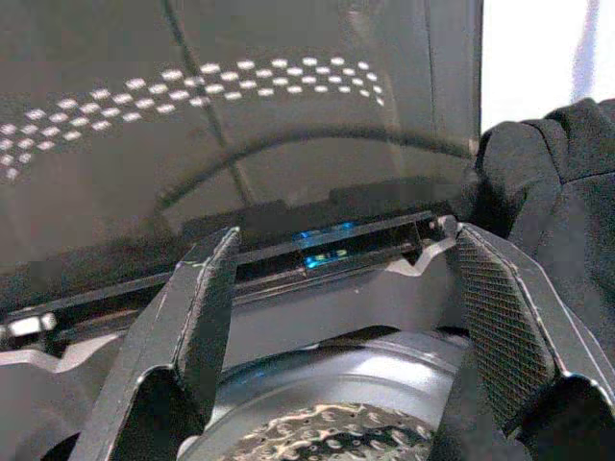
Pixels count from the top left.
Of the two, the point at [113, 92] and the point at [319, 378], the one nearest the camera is the point at [113, 92].
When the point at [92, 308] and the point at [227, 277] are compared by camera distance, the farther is the point at [92, 308].
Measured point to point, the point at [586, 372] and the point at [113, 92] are 0.276 meters apart.
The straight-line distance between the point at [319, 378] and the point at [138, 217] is 0.246 meters.
